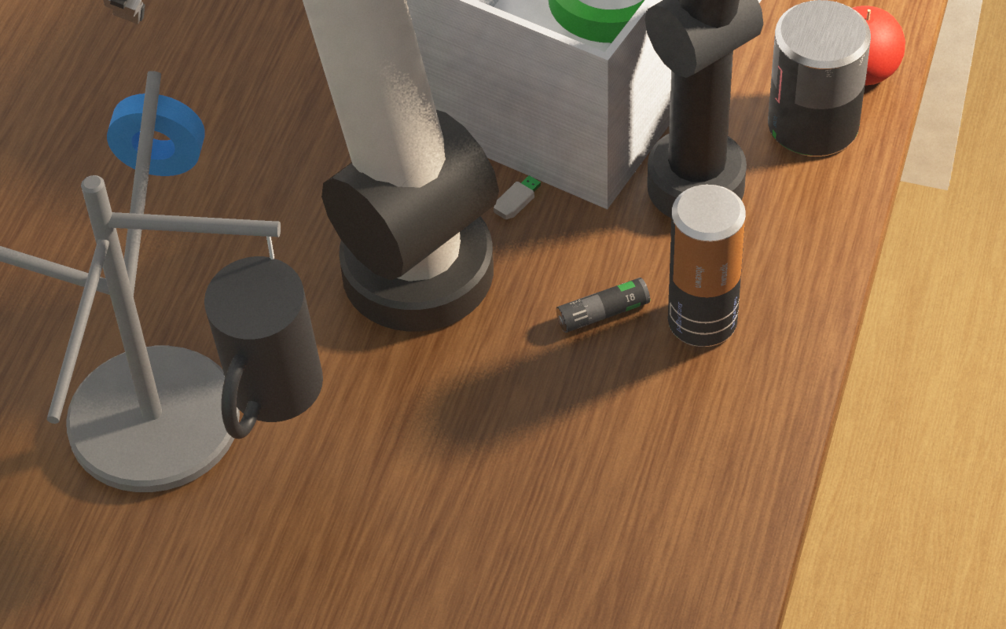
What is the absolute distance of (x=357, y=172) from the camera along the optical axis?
67.88 inches

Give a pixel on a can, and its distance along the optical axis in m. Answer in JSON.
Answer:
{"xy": [818, 77], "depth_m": 1.825}

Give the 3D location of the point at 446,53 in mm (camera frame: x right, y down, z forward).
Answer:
(-44, -204, 1841)

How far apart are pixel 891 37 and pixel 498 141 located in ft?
1.080

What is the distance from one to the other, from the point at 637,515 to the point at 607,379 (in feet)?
0.403

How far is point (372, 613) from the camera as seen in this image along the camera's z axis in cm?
165.6

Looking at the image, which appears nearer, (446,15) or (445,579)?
(445,579)

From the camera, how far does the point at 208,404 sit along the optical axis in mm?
1754

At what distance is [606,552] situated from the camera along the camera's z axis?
1681 millimetres

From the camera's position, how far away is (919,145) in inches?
107.41

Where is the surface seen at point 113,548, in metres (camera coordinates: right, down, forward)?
(-0.280, 0.168, 1.696)

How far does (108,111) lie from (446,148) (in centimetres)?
36.4

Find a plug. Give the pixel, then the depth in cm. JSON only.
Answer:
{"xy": [516, 197], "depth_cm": 187.5}

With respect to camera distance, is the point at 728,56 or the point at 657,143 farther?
the point at 657,143

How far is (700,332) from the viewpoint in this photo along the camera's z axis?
177.0 cm

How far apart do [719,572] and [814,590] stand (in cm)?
80.6

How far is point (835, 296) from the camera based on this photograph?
5.955 ft

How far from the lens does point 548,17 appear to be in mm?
2003

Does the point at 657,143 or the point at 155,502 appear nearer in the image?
the point at 155,502
